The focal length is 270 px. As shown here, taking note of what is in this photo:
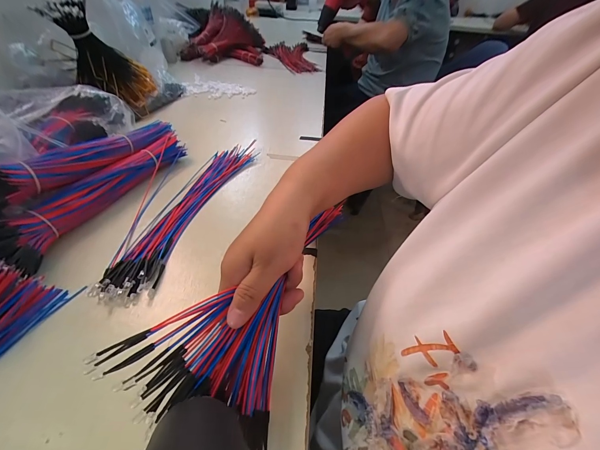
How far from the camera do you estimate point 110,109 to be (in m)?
0.450

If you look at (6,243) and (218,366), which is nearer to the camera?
(218,366)

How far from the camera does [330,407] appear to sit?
13.98 inches

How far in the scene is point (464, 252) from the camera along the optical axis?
180 mm

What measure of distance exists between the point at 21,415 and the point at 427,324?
32.8 cm

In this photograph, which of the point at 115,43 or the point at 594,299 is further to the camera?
the point at 115,43

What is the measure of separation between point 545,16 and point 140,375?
204.1 centimetres

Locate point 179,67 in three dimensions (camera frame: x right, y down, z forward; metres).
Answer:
(-0.389, -0.510, 0.862)

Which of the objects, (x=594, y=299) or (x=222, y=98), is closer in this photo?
(x=594, y=299)

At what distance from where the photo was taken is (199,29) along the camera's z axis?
3.123 ft

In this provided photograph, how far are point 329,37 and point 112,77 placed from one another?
0.729 meters

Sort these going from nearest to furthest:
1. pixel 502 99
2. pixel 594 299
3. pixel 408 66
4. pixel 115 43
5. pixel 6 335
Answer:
pixel 594 299 < pixel 502 99 < pixel 6 335 < pixel 115 43 < pixel 408 66

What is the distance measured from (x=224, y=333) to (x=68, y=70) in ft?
2.154

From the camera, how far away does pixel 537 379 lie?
0.440 feet

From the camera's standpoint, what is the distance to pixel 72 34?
49.0cm

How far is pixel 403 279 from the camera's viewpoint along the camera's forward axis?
0.722 feet

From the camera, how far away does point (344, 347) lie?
41.1cm

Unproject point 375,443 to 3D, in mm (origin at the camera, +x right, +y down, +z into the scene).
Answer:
(62, 179, 218)

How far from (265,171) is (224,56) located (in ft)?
2.087

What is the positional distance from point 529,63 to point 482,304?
157mm

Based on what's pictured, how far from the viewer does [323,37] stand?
0.999m

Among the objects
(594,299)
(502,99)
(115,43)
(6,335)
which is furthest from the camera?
(115,43)

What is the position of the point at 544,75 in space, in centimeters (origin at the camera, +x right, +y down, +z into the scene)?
(15.1, -9.2, 16.4)
